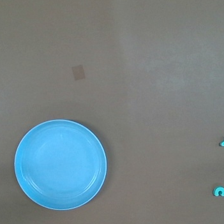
The span of the blue plate near <60, 165> from edge to edge is 19.8 cm.
